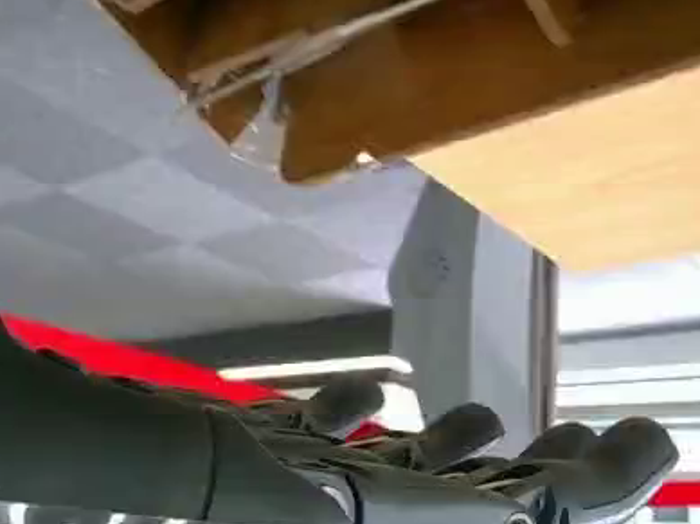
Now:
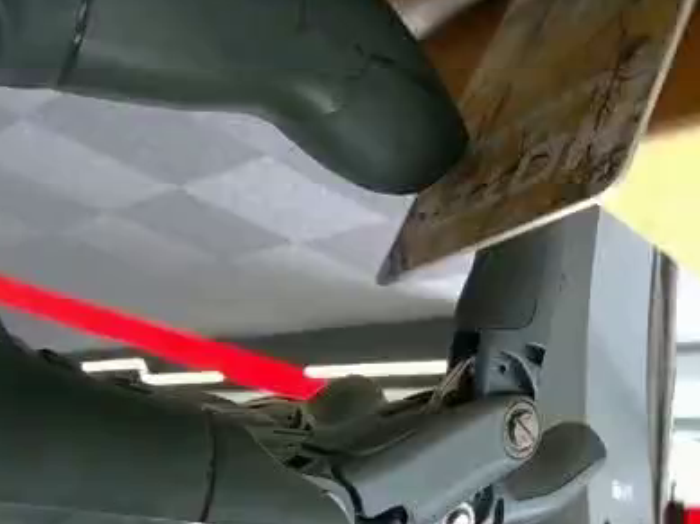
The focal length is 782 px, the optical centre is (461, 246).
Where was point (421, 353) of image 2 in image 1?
[319, 353]
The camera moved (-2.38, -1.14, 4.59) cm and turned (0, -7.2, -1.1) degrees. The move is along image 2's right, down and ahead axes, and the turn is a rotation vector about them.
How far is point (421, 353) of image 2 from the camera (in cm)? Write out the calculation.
Match in image 1: (319, 353)
Lens distortion: small
Corrected for the turn = (319, 353) rotated by (0, 7.2, 1.1) degrees = (417, 350)
Shift in x = 417 - 421 = -4 px, too small to triangulate
Depth by eye ≈ 377.0 cm
